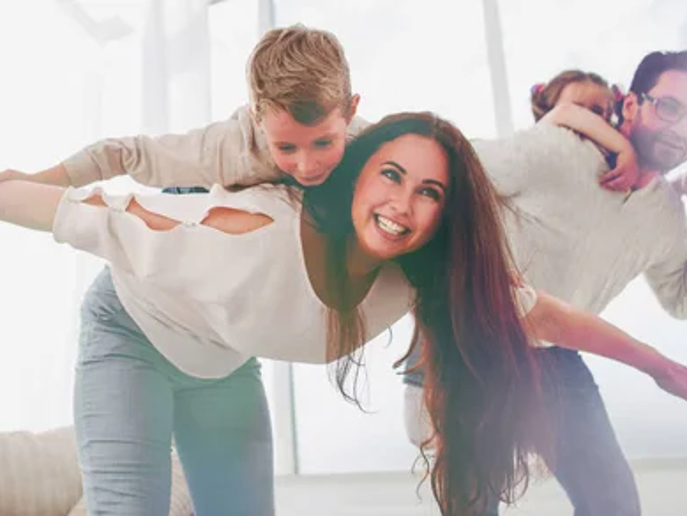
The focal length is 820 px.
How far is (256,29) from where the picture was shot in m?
2.04

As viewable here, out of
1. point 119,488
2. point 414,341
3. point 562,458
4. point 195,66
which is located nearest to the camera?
point 119,488

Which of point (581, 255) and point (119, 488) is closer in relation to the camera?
point (119, 488)

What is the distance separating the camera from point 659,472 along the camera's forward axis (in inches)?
58.0

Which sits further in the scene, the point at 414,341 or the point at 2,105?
the point at 2,105

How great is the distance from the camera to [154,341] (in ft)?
3.48

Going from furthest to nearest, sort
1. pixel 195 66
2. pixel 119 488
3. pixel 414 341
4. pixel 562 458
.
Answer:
1. pixel 195 66
2. pixel 562 458
3. pixel 414 341
4. pixel 119 488

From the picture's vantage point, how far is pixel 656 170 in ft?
4.84

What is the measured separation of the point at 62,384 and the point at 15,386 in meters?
0.12

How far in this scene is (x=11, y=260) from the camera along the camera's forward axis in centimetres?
210

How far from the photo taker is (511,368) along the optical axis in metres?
1.15

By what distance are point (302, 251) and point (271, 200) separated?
0.08m

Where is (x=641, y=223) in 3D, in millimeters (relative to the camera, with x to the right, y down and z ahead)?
(531, -61, 1487)

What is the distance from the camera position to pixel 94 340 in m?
1.07

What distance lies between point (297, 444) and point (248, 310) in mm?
833

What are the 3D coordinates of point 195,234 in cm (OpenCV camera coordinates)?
(-18, -3, 100)

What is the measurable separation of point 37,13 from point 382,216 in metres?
1.52

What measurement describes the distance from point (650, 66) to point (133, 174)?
101 centimetres

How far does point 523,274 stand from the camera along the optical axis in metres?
1.35

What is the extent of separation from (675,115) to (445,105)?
476mm

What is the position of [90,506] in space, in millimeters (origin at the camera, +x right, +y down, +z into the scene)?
(-311, 306, 1007)

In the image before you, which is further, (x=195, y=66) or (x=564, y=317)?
(x=195, y=66)

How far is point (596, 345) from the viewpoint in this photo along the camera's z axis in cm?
132
